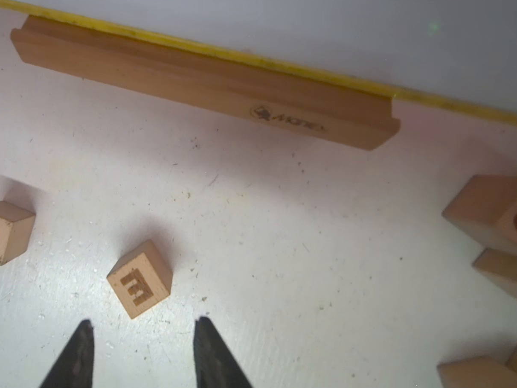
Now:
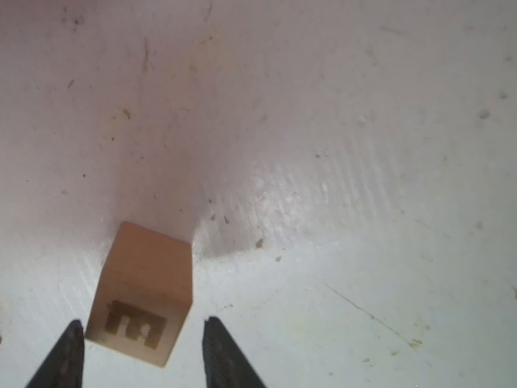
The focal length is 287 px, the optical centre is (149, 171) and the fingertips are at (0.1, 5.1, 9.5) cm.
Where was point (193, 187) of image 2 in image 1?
[193, 249]
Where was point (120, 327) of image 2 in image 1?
[129, 283]
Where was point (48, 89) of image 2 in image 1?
[164, 158]
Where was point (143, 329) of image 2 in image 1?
[138, 292]
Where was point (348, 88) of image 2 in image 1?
[280, 257]
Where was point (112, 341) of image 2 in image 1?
[119, 288]
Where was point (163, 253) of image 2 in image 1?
[161, 267]
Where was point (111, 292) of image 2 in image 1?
[137, 264]
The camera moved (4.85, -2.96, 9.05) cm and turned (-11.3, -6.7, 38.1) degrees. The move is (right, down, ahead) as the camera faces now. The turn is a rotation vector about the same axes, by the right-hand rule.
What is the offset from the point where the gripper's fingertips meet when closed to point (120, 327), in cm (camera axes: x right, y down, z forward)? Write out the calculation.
Same point in image 1: (129, 283)
Lens distortion: small
Without the rotation = (129, 283) rotated by (11.3, 6.7, -38.1) degrees = (213, 205)
Parallax in y = 205 − 327 = -122 px
Pixels from centre = 205 − 171 = 34 px
Depth = (focal length × move down − pixels from centre × move ahead) / parallax = (287 × (-2.96) − 34 × 9.05) / (-122) = (-849.52 − 307.7) / (-122) = -1157.22 / (-122) = 9.5 cm
Right of the camera ≈ -0.9 cm
Down from the camera ≈ 4.8 cm
From the fingertips = (right, down, depth) − fingertips = (-0.9, 4.8, 9.5) − (0.1, 5.1, 9.5) = (-1.0, -0.3, 0.0) cm
Is that point where the fingertips would close? yes
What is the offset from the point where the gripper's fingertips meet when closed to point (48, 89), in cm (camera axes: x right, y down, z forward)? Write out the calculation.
Same point in image 1: (164, 158)
Lens distortion: small
Without the rotation = (164, 158) rotated by (11.3, 6.7, -38.1) degrees = (166, 86)
Parallax in x = 166 − 48 = 118 px
Pixels from centre = 166 − 149 = 17 px
Depth = (focal length × move right − pixels from centre × move ahead) / parallax = (287 × 4.85 − 17 × 9.05) / 118 = (1391.95 − 153.85) / 118 = 1238.1 / 118 = 10.5 cm
Right of the camera ≈ -3.7 cm
Down from the camera ≈ -2.8 cm
From the fingertips = (right, down, depth) − fingertips = (-3.7, -2.8, 10.5) − (0.1, 5.1, 9.5) = (-3.8, -7.9, 1.0) cm
Is that point where the fingertips would close? no
